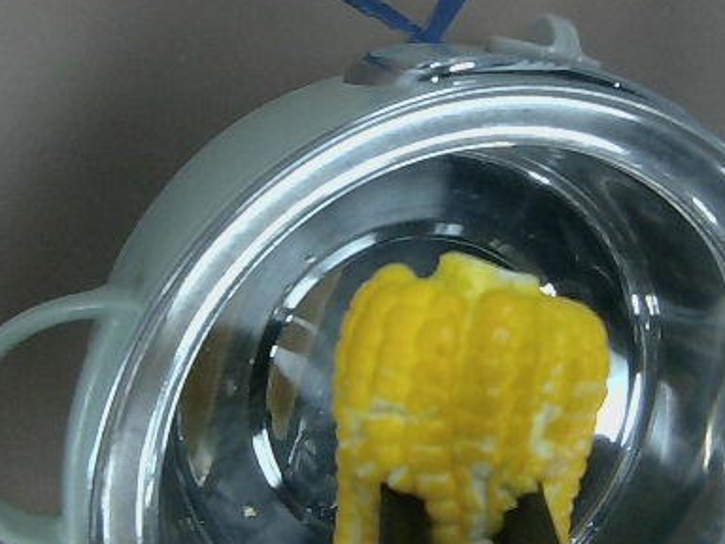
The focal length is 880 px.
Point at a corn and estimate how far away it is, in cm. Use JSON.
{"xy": [471, 376], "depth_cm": 14.8}
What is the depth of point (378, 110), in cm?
23.1
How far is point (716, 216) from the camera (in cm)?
27.3
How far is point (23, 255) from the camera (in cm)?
33.5
